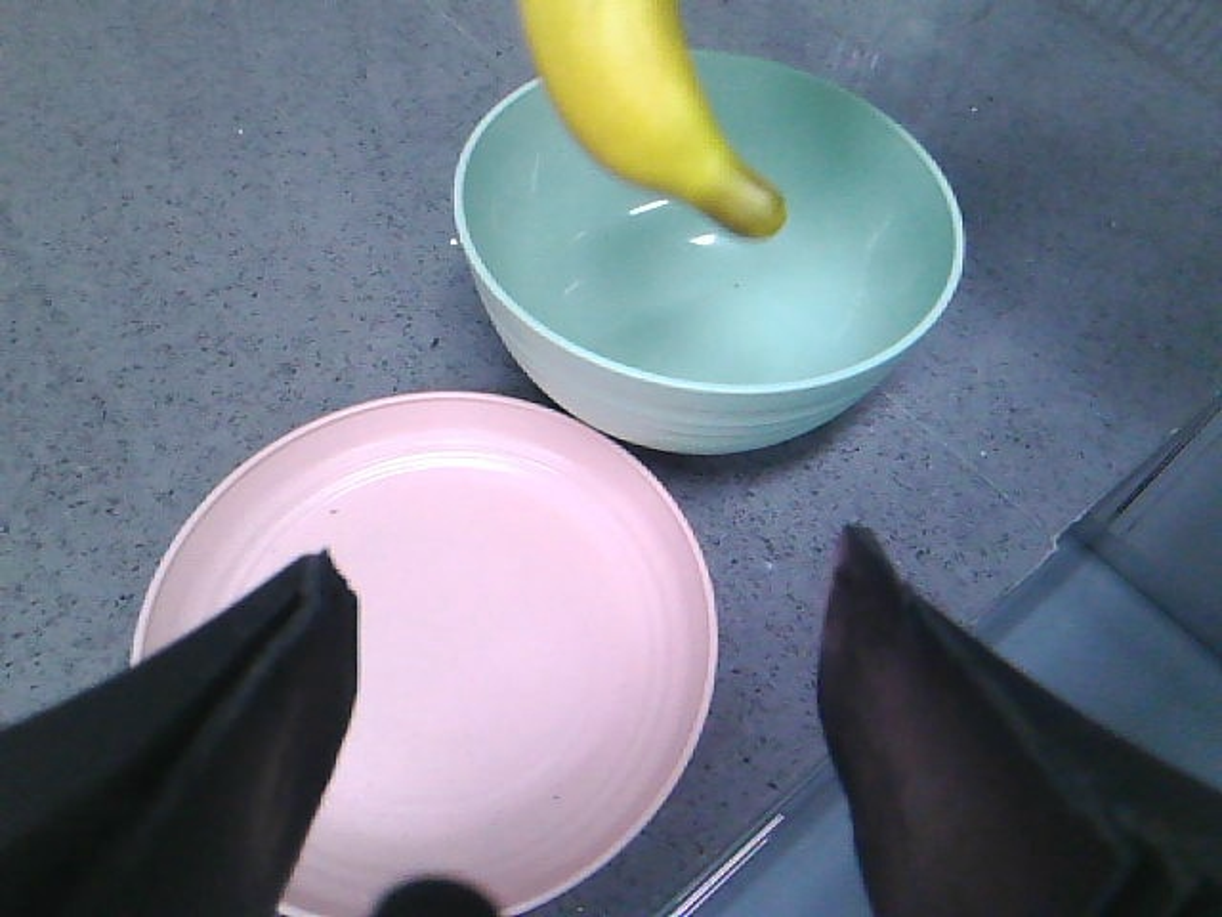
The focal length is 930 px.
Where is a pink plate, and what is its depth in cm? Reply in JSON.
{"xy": [524, 568], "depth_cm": 36.1}
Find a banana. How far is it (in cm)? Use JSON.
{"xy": [613, 58], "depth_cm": 22.4}
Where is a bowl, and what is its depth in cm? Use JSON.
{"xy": [684, 335], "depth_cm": 43.5}
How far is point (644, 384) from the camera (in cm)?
30.7
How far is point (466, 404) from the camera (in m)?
0.383
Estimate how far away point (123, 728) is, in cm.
7.3
